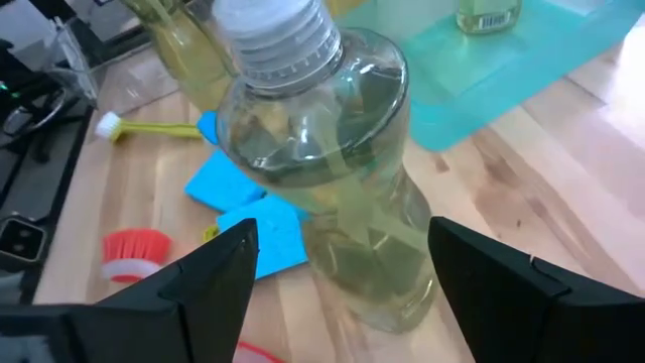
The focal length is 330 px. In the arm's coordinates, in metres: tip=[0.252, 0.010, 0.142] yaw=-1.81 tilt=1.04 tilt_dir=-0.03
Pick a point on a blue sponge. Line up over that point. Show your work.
Blue sponge: at (283, 255)
Spot straight below the gripper: (410, 329)
Error right in the image ~ -0.094 m
Error up in the image ~ 0.064 m
Image right, in the arm's axes = (cos(yaw), sin(yaw)) = (cos(-1.81), sin(-1.81)) = (-0.237, -0.972)
Image up, in the arm's axes = (-sin(yaw), cos(yaw)) = (0.972, -0.237)
Move = error right * image right + error up * image up = -0.094 * (-0.237, -0.972) + 0.064 * (0.972, -0.237) = (0.084, 0.076) m
New position = tip + move = (0.252, 0.010) + (0.084, 0.076) = (0.336, 0.086) m
Distance to move = sqrt(0.084**2 + 0.076**2) = 0.113 m
Lined up to begin with (within 0.02 m)? 0.113 >= 0.02, so no
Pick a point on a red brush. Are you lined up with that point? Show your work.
Red brush: at (137, 246)
Spot straight below the gripper: (410, 329)
Error right in the image ~ -0.237 m
Error up in the image ~ 0.084 m
Image right, in the arm's axes = (cos(yaw), sin(yaw)) = (cos(-1.81), sin(-1.81)) = (-0.237, -0.972)
Image up, in the arm's axes = (-sin(yaw), cos(yaw)) = (0.972, -0.237)
Move = error right * image right + error up * image up = -0.237 * (-0.237, -0.972) + 0.084 * (0.972, -0.237) = (0.138, 0.210) m
New position = tip + move = (0.252, 0.010) + (0.138, 0.210) = (0.390, 0.220) m
Distance to move = sqrt(0.138**2 + 0.210**2) = 0.251 m
Lined up (within 0.02 m)? 0.251 >= 0.02, so no
